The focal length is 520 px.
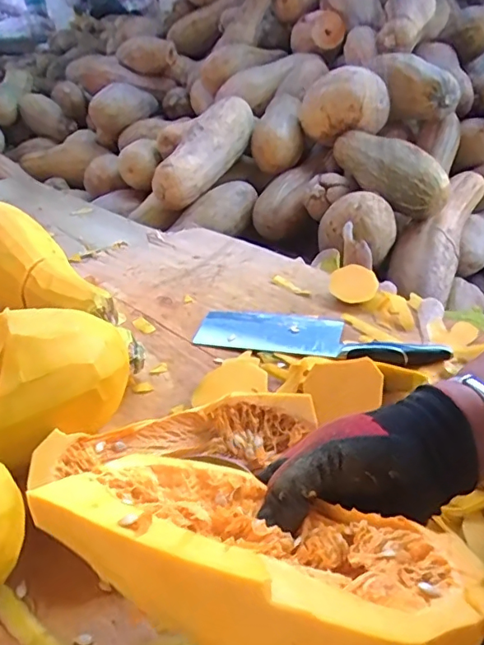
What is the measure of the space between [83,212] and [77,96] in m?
1.302

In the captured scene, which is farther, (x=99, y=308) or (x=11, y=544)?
(x=99, y=308)

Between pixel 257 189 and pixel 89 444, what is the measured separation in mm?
820

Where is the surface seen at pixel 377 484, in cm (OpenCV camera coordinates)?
(7.9, 9.4, 30.3)

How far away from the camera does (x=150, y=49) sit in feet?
6.482

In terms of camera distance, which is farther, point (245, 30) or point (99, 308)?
point (245, 30)

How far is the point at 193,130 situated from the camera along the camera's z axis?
111.4 cm

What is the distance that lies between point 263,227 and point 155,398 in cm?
59.1

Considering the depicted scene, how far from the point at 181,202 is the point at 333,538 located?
0.916m

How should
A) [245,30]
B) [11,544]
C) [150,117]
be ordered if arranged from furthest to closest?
[150,117]
[245,30]
[11,544]

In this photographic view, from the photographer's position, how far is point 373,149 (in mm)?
942

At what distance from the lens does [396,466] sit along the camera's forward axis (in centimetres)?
30.3

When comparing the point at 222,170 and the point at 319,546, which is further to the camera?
the point at 222,170

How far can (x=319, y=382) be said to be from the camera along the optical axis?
0.518 metres

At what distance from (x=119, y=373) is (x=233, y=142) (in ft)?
2.656

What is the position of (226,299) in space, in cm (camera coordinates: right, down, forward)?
(-2.1, -3.1, 71.0)

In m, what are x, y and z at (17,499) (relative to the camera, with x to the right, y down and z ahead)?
(-0.149, 0.117, 0.344)

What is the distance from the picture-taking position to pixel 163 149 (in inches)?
47.54

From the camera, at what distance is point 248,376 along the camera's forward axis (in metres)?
0.573

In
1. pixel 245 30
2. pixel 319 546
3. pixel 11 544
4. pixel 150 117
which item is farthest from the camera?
pixel 150 117

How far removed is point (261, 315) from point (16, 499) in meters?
0.390

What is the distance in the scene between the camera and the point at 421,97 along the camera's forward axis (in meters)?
1.079

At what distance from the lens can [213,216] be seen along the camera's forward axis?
3.488 feet
